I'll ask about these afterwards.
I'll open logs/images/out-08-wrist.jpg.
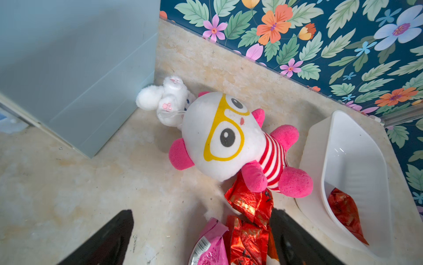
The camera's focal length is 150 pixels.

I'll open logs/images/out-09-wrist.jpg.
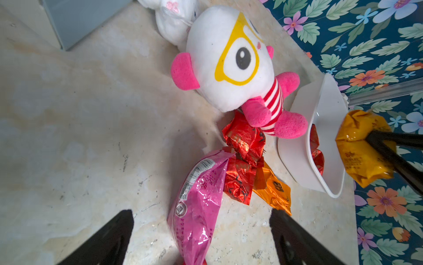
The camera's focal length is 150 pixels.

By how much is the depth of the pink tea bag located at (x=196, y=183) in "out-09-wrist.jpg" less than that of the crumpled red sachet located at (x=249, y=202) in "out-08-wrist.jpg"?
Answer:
57 millimeters
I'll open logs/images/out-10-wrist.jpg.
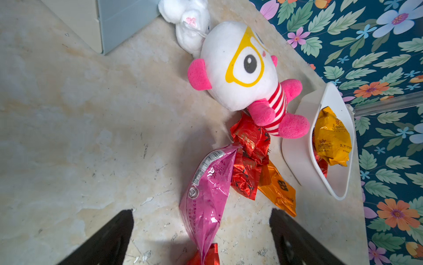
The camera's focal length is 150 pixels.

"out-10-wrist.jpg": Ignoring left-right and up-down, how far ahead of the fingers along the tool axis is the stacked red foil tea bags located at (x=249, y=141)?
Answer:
141 millimeters
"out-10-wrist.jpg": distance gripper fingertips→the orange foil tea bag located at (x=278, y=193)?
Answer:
221 millimeters
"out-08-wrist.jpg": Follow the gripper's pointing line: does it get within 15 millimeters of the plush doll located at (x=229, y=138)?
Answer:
Nope
